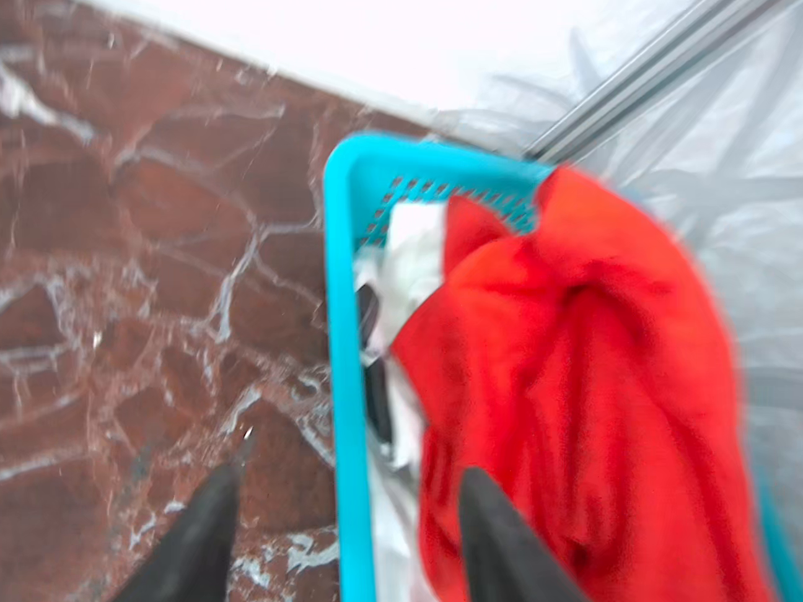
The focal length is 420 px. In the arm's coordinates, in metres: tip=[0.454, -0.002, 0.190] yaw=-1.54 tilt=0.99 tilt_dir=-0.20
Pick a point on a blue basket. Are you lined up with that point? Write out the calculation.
Blue basket: at (342, 322)
Where the gripper would land if lowered straight down: (239, 483)
Error right in the image ≈ 0.025 m
Error up in the image ≈ 0.059 m
Image right, in the arm's axes = (cos(yaw), sin(yaw)) = (cos(-1.54), sin(-1.54)) = (0.031, -1.000)
Image up, in the arm's axes = (-sin(yaw), cos(yaw)) = (1.000, 0.031)
Move = error right × image right + error up × image up = 0.025 × (0.031, -1.000) + 0.059 × (1.000, 0.031) = (0.060, -0.023) m
Target = tip + move = (0.454, -0.002) + (0.060, -0.023) = (0.514, -0.025) m
Length of the move = √(0.060² + (-0.023)²) = 0.064 m
Lined up (within 0.02 m)? 0.064 ≥ 0.02, so no
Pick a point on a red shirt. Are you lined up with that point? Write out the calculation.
Red shirt: at (567, 353)
Where the gripper would land if lowered straight down: (239, 483)
Error right in the image ≈ 0.112 m
Error up in the image ≈ 0.045 m
Image right, in the arm's axes = (cos(yaw), sin(yaw)) = (cos(-1.54), sin(-1.54)) = (0.031, -1.000)
Image up, in the arm's axes = (-sin(yaw), cos(yaw)) = (1.000, 0.031)
Move = error right × image right + error up × image up = 0.112 × (0.031, -1.000) + 0.045 × (1.000, 0.031) = (0.048, -0.111) m
Target = tip + move = (0.454, -0.002) + (0.048, -0.111) = (0.502, -0.113) m
Length of the move = √(0.048² + (-0.111)²) = 0.121 m
Lined up (within 0.02 m)? 0.121 ≥ 0.02, so no
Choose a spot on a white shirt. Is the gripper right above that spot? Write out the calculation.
White shirt: at (414, 249)
Where the gripper would land if lowered straight down: (239, 483)
Error right in the image ≈ 0.080 m
Error up in the image ≈ 0.116 m
Image right, in the arm's axes = (cos(yaw), sin(yaw)) = (cos(-1.54), sin(-1.54)) = (0.031, -1.000)
Image up, in the arm's axes = (-sin(yaw), cos(yaw)) = (1.000, 0.031)
Move = error right × image right + error up × image up = 0.080 × (0.031, -1.000) + 0.116 × (1.000, 0.031) = (0.118, -0.076) m
Target = tip + move = (0.454, -0.002) + (0.118, -0.076) = (0.572, -0.078) m
Length of the move = √(0.118² + (-0.076)²) = 0.140 m
Lined up (within 0.02 m)? 0.140 ≥ 0.02, so no
